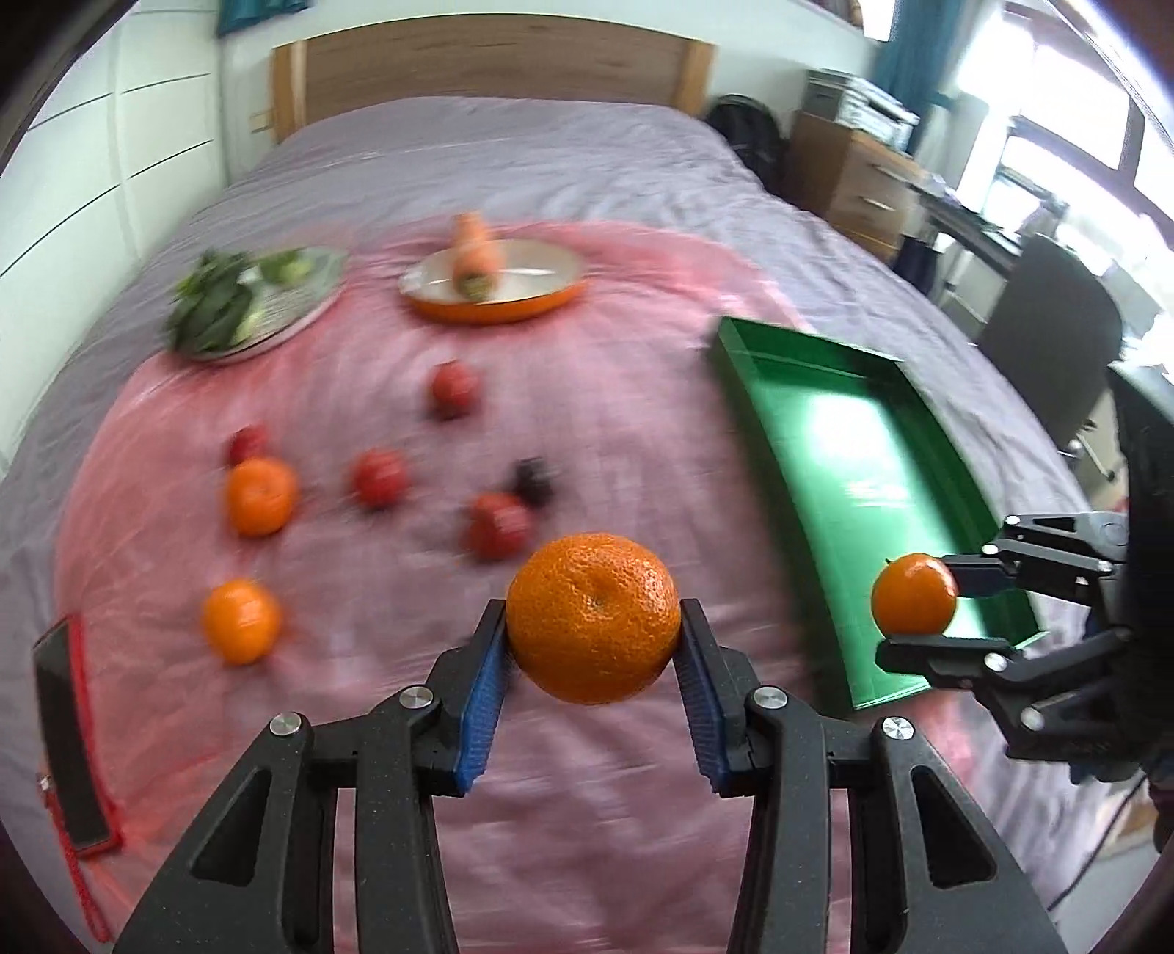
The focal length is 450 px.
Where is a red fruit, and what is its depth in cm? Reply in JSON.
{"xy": [499, 518], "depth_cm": 21.5}
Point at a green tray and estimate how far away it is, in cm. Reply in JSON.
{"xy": [862, 478], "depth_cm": 29.4}
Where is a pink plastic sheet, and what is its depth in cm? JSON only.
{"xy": [593, 836], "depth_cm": 14.6}
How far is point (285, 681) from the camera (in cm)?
16.1
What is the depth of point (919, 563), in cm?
13.0
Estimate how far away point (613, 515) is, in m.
0.24
